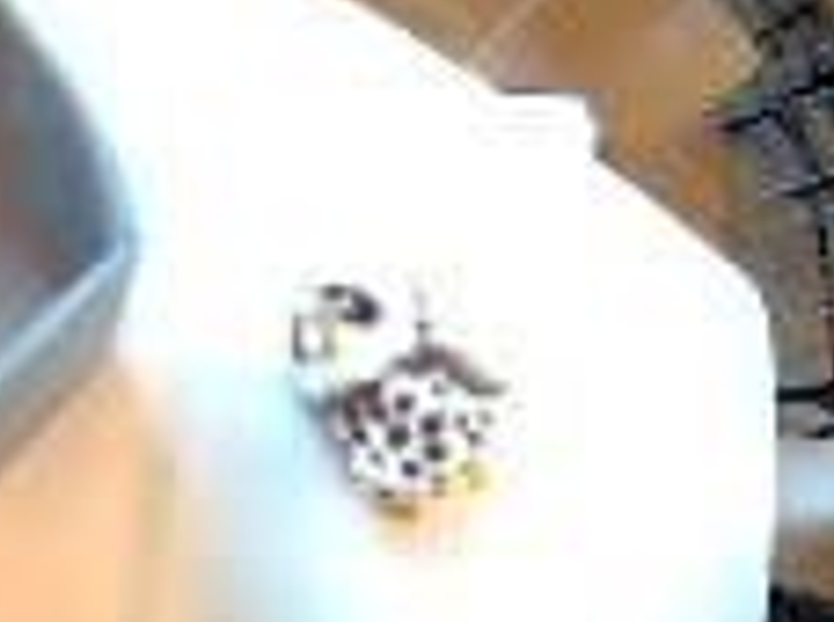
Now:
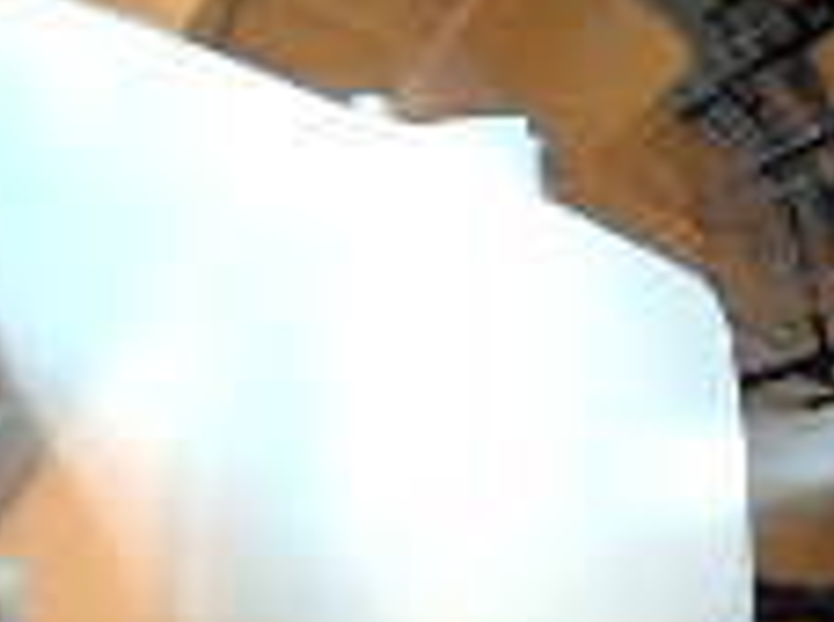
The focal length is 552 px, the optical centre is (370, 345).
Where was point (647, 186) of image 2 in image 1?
[692, 191]
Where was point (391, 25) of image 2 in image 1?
[454, 2]
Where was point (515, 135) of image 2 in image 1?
[576, 117]
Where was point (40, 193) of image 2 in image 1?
[125, 89]
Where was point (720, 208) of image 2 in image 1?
[755, 225]
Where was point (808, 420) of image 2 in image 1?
[814, 448]
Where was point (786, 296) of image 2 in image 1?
[808, 321]
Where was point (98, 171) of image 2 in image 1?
[188, 77]
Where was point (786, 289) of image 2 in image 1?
[808, 314]
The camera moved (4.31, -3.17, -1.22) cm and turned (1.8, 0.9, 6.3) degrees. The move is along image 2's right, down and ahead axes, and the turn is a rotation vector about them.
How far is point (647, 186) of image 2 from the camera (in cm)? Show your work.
Same point in image 1: (692, 191)
Lens distortion: too large to triangulate
Depth ~ 207.7 cm
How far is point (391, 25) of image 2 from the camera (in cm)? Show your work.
Same point in image 1: (454, 2)
Lens distortion: too large to triangulate
Depth ~ 156.6 cm
